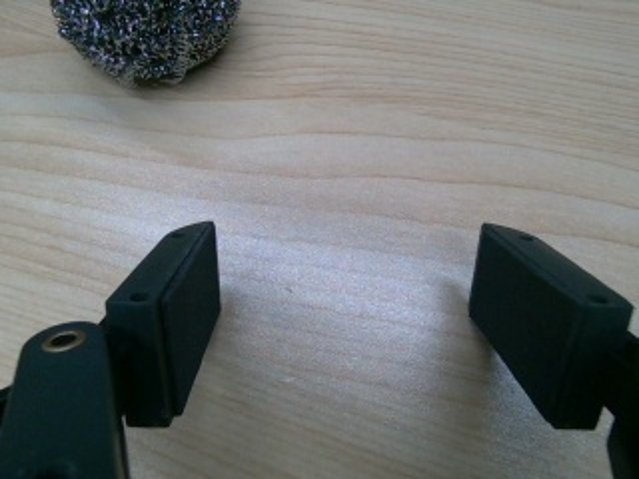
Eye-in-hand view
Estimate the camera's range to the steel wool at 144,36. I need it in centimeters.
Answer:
The camera sees the steel wool at 144,36 at a depth of 12.0 centimeters.
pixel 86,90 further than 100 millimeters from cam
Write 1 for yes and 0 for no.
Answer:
1
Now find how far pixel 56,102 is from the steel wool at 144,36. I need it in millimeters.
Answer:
The direct distance between the steel wool at 144,36 and pixel 56,102 works out to 42 millimeters.
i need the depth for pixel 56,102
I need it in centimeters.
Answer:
The camera is separated from pixel 56,102 by 13.8 centimeters.
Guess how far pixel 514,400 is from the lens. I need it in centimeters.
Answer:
Seen from the camera, pixel 514,400 lies at a depth of 10.0 centimeters.
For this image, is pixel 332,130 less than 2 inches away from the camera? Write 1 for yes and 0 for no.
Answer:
0
